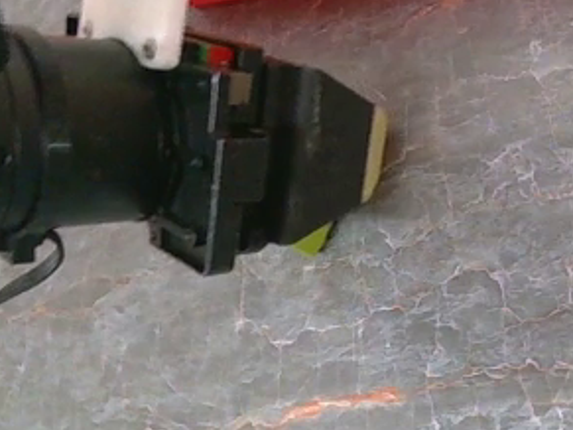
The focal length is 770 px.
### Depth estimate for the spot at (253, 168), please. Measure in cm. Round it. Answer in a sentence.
The spot at (253, 168) has a depth from the camera of 23 centimeters.

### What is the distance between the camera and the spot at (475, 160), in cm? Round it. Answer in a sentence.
The spot at (475, 160) lies at roughly 28 centimeters from the camera.

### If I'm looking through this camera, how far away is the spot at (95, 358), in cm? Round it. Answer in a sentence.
Looking through the camera, the spot at (95, 358) is about 39 centimeters away.

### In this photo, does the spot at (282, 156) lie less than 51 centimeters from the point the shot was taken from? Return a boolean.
True

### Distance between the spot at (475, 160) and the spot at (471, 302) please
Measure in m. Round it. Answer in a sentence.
The direct distance between the spot at (475, 160) and the spot at (471, 302) works out to 0.05 meters.

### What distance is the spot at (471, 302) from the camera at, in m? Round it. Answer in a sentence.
In this image, the depth of the spot at (471, 302) is roughly 0.26 meters.

